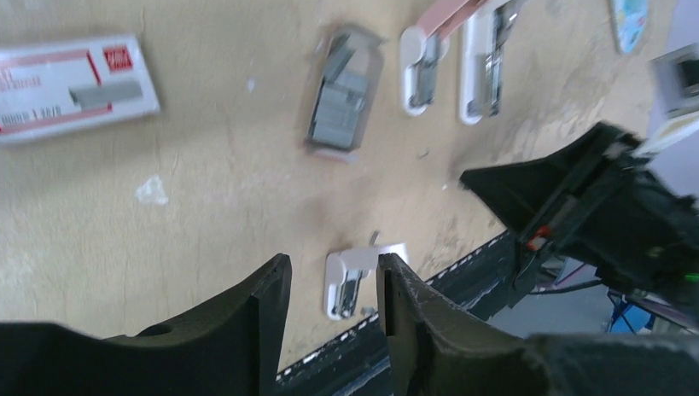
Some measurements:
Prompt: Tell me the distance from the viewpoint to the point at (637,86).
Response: 562 millimeters

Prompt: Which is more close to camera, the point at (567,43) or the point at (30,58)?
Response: The point at (30,58)

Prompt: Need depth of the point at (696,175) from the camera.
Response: 596 millimeters

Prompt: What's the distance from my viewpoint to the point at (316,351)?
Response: 320 millimeters

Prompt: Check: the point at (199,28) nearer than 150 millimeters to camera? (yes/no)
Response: No

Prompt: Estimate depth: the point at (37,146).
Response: 177 millimeters

